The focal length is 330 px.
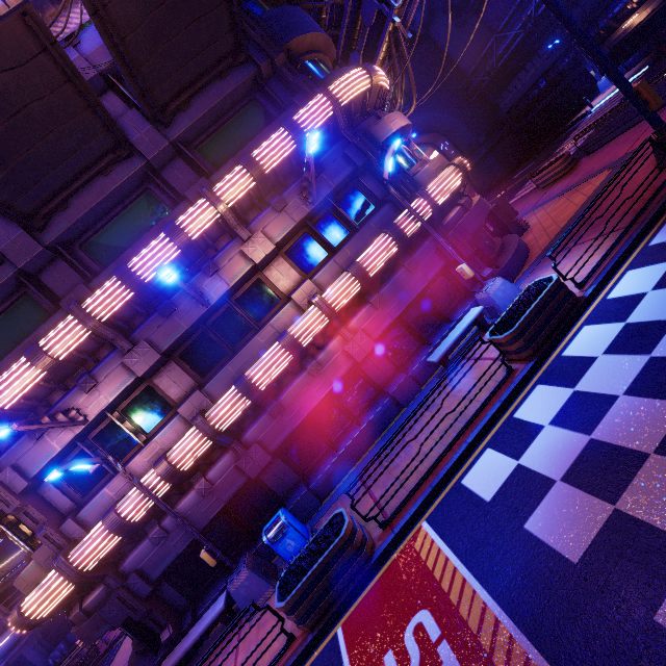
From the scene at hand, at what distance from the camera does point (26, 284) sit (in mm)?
10414

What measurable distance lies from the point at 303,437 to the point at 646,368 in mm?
9243

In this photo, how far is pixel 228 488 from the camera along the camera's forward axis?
10477 millimetres

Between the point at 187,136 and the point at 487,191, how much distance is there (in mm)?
38363

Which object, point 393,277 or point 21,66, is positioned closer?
point 21,66

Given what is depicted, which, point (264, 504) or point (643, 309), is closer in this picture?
point (643, 309)

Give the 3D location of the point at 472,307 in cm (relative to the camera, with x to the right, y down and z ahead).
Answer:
(511, -93, 1216)

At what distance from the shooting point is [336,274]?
450 inches

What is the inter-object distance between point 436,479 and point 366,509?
230cm

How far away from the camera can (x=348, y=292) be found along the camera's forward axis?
10633 millimetres

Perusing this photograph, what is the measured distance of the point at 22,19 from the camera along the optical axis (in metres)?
6.57

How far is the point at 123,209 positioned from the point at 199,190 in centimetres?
319

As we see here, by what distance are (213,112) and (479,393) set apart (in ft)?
40.3

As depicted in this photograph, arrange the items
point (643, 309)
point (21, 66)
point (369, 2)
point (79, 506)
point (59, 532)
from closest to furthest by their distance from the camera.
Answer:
point (643, 309) → point (21, 66) → point (59, 532) → point (79, 506) → point (369, 2)

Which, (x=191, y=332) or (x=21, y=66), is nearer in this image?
(x=21, y=66)

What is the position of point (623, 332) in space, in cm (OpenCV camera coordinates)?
(575, -1, 659)

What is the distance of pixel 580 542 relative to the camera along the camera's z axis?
441 centimetres

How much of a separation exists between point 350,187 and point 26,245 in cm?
1038

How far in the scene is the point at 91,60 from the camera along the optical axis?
34.8 ft

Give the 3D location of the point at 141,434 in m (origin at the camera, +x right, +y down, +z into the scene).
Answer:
(-6.11, 3.23, 10.60)

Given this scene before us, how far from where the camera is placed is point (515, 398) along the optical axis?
7.64 meters

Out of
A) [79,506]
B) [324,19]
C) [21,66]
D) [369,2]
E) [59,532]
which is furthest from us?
[324,19]

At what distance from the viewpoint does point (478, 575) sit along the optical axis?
5148mm
